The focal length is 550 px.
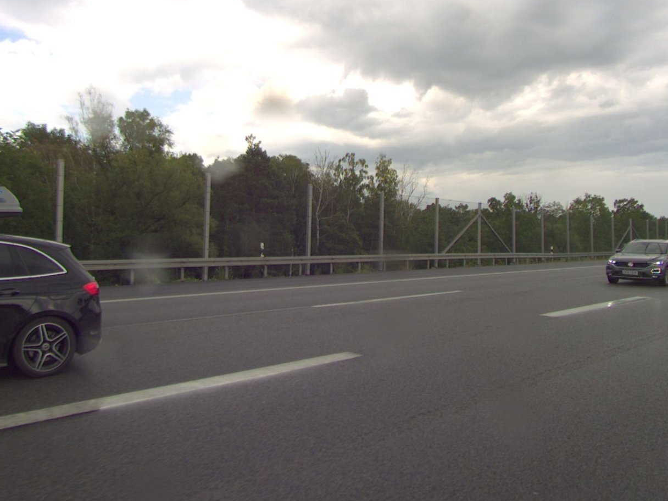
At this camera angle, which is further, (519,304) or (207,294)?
(207,294)

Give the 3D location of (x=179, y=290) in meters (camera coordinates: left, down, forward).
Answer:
(4.30, 1.09, 14.88)

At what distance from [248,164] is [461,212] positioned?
27.6 m

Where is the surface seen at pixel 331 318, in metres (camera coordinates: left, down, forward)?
(0.06, 1.18, 9.92)

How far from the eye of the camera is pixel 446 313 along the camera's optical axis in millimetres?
10925

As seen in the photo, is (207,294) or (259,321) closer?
(259,321)

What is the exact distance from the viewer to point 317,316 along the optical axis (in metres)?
10.2

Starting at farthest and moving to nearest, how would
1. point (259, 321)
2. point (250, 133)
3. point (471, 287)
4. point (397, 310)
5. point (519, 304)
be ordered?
1. point (250, 133)
2. point (471, 287)
3. point (519, 304)
4. point (397, 310)
5. point (259, 321)

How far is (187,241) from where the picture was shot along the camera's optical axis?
43124 millimetres

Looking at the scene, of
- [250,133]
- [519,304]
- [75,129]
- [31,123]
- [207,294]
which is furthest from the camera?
[31,123]

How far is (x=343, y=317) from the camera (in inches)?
395

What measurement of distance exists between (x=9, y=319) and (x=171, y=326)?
11.9 ft

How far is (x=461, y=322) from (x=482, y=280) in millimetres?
10244

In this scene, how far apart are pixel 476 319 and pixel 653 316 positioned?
3.69m

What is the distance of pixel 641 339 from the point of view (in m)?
8.47

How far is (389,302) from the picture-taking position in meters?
12.7

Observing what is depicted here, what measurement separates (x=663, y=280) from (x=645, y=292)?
547 centimetres

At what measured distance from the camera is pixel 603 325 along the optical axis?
9853mm

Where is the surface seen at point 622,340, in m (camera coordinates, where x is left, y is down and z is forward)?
(-4.13, 1.25, 8.38)

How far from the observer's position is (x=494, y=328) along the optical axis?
914 cm

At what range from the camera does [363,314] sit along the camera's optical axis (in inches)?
417

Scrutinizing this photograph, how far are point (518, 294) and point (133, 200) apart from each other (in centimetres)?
3352

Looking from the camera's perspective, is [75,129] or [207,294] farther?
[75,129]
